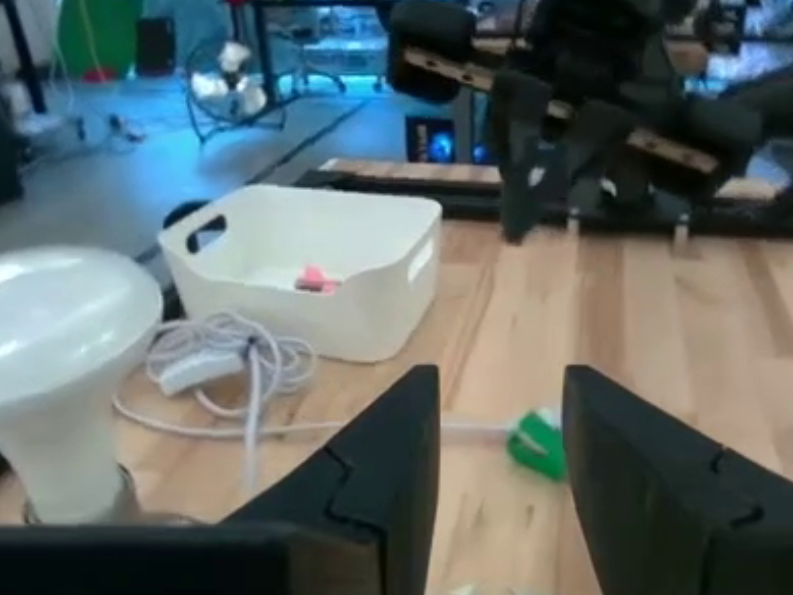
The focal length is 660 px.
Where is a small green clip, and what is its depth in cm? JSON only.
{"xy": [533, 437], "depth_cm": 38.0}
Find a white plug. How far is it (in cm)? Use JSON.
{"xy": [206, 365], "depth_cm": 44.1}
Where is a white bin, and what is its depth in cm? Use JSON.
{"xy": [365, 237], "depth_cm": 57.7}
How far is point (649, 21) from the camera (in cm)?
29.2
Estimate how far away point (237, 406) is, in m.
0.44
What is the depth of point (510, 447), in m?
0.39
